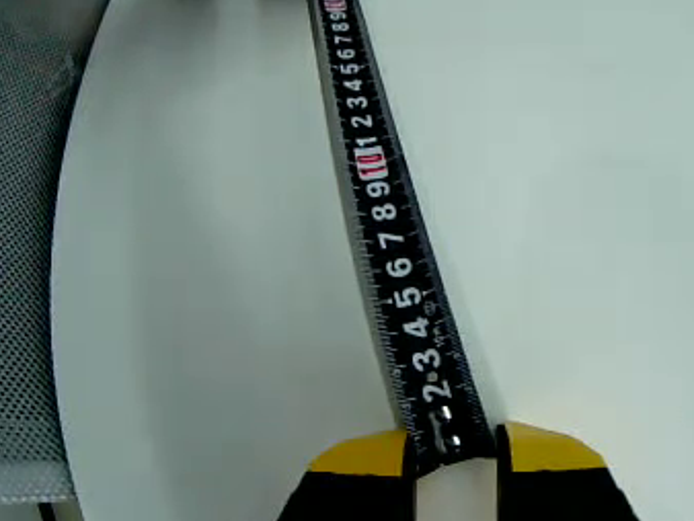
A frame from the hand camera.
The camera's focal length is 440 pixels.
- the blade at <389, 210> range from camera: 14.6 cm
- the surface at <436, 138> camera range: 16.1 cm
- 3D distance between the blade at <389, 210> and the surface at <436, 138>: 3.9 cm
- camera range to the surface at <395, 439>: 10.1 cm
